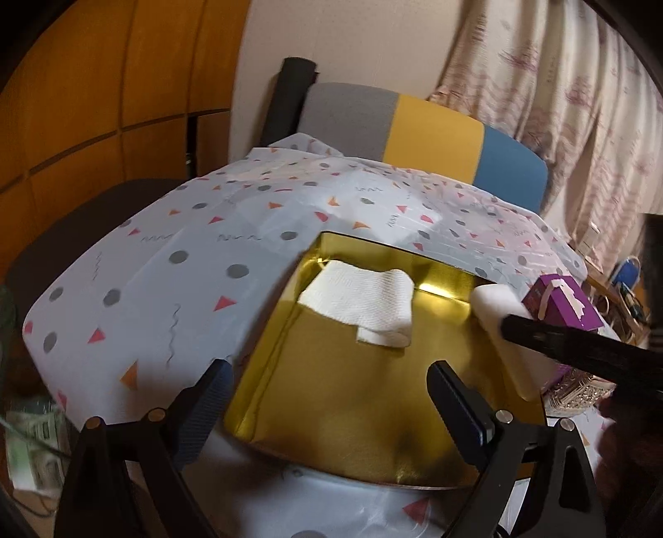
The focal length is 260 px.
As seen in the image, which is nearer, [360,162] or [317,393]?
[317,393]

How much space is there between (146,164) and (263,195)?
709 mm

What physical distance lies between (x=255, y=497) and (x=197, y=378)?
120 millimetres

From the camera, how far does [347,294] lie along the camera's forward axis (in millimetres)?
311

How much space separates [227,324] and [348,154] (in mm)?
907

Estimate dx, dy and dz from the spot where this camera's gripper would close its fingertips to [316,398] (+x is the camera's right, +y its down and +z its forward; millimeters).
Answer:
(-11, 63, 82)

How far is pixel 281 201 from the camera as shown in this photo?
0.472 metres

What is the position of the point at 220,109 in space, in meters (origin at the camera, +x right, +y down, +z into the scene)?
(-0.583, -0.964, 1.024)

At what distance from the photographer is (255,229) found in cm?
40.8

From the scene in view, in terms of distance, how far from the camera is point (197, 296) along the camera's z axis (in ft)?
0.930

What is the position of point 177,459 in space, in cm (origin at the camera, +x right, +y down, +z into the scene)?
(-4.8, 5.4, 5.6)

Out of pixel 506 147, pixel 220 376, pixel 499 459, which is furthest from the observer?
pixel 506 147

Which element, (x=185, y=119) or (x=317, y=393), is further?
(x=185, y=119)

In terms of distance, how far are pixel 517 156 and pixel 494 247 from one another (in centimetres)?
63.0

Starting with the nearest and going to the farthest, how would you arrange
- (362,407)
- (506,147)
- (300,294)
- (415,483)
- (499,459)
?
1. (499,459)
2. (415,483)
3. (362,407)
4. (300,294)
5. (506,147)

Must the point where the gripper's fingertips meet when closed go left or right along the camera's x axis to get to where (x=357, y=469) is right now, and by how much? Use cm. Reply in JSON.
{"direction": "right", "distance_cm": 2.3}

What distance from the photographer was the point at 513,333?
14.1cm

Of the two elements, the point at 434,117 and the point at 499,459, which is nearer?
the point at 499,459

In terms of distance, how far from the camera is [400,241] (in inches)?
17.93

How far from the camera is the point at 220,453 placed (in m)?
0.159

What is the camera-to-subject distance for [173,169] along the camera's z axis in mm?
901

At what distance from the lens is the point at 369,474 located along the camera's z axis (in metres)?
0.164

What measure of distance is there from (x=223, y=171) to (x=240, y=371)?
2.174ft

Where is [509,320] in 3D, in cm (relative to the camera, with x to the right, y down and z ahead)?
(12.9, 2.2, 14.7)

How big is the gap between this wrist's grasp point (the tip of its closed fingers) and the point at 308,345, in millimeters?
129

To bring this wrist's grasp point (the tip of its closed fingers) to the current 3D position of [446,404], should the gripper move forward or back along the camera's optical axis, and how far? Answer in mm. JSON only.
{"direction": "back", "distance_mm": 43}
